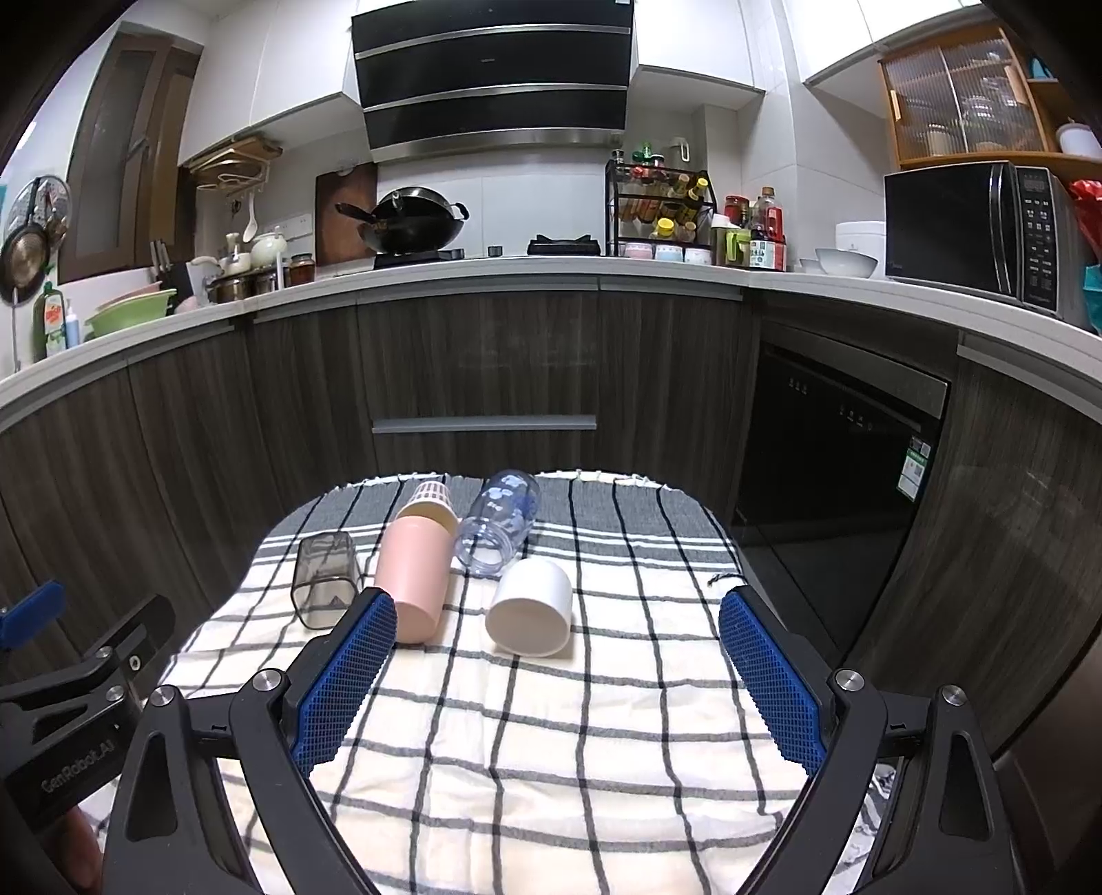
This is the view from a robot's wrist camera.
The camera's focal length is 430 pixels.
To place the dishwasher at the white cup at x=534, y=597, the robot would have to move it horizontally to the left in the image.
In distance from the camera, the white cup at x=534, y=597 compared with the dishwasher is closer.
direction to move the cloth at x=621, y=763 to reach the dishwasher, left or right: right
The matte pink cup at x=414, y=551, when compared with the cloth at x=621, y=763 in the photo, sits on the left.
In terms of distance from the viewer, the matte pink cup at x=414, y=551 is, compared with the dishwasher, closer.
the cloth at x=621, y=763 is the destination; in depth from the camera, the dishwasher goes closer
